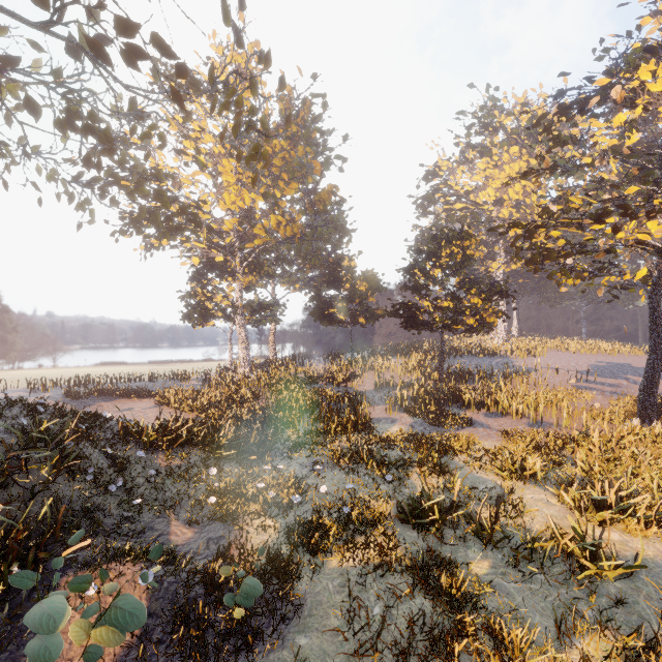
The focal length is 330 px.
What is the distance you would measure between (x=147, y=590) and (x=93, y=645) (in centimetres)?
117

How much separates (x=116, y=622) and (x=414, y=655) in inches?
186

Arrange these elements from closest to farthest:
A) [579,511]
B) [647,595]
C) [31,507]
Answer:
1. [647,595]
2. [31,507]
3. [579,511]

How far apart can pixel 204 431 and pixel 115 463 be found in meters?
3.92

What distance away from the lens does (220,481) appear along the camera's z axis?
1107 cm

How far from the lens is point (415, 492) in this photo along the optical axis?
10.4m

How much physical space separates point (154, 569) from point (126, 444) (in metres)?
7.88

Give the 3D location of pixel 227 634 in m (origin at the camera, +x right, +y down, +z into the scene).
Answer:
(-1.90, 5.56, 6.06)

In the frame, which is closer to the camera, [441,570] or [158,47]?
[441,570]

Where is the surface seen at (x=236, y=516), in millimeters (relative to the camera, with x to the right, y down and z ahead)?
(-2714, 5325, 9492)

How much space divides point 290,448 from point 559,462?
10541 mm

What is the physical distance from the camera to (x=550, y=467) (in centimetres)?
1259

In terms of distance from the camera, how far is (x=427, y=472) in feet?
38.8

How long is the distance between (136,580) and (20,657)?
1.76 metres

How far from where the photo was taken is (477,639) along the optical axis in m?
5.67

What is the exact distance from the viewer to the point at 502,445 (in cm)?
1421

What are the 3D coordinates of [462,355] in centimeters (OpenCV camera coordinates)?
(1534, 283, 3850)

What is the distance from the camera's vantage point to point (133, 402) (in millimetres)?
26891

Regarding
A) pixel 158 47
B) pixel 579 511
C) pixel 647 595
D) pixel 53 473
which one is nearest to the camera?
pixel 647 595

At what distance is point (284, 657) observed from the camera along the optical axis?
5.75m

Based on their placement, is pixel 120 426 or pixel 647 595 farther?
pixel 120 426

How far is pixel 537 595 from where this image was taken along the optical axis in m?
6.60

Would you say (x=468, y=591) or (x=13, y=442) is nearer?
(x=468, y=591)
